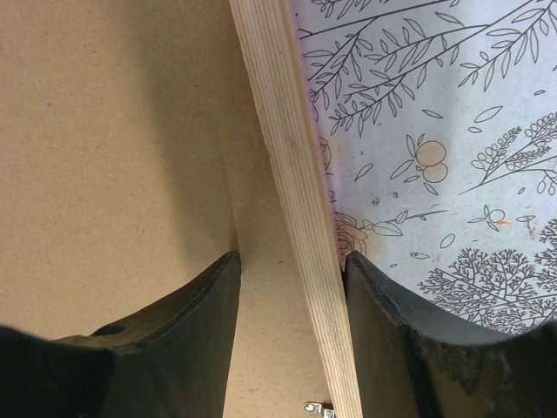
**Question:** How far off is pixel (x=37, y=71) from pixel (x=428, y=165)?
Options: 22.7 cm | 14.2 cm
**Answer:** 14.2 cm

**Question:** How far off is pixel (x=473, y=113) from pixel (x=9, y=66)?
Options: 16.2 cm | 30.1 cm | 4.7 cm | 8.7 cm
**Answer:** 16.2 cm

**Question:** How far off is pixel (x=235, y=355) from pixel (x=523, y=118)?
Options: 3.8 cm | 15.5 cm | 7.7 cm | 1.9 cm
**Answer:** 15.5 cm

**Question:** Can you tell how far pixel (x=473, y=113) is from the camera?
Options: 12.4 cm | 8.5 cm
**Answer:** 12.4 cm

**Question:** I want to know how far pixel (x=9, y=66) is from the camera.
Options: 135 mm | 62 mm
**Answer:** 135 mm

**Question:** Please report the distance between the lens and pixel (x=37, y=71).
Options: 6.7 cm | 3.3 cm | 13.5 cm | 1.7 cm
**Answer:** 13.5 cm

